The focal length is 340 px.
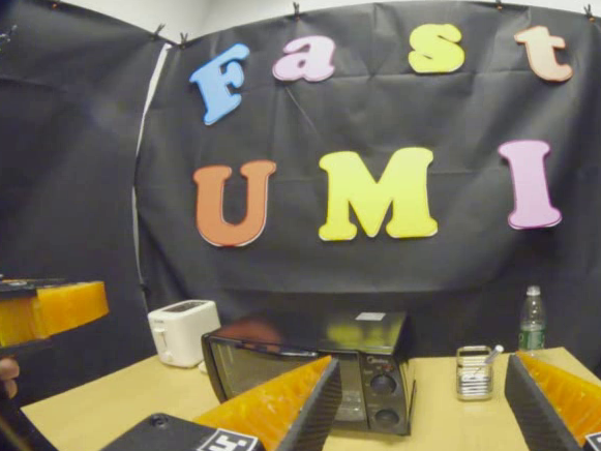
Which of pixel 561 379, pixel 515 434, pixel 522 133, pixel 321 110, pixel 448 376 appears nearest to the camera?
pixel 561 379

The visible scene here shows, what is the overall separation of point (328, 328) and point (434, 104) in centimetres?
84.6

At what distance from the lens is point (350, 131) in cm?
104.8

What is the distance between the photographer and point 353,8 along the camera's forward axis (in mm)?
1100

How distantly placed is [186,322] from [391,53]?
1.21 metres

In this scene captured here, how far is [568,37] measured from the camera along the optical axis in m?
0.77

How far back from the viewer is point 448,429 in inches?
17.36

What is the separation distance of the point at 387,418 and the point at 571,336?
2.333 ft

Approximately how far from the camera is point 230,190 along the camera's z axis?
1.18 m

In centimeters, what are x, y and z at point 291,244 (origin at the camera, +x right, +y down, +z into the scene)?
(-3.2, 6.9, 107.9)

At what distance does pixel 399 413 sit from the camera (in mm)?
430

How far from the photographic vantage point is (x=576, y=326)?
2.249 feet

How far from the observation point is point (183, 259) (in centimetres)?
123.9

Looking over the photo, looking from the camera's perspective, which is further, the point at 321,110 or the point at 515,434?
the point at 321,110

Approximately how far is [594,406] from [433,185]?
3.091 feet

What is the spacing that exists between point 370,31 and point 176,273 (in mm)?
1268

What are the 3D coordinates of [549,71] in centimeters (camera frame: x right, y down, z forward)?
(79.5, -63.6, 79.2)

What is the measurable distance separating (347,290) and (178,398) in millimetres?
618

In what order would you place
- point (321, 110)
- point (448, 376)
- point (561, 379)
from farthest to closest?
point (321, 110), point (448, 376), point (561, 379)

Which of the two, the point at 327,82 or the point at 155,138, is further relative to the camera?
the point at 155,138

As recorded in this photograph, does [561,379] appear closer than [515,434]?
Yes

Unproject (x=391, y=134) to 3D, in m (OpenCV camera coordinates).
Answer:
(0.277, -0.332, 1.003)

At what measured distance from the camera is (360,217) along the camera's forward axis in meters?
1.00
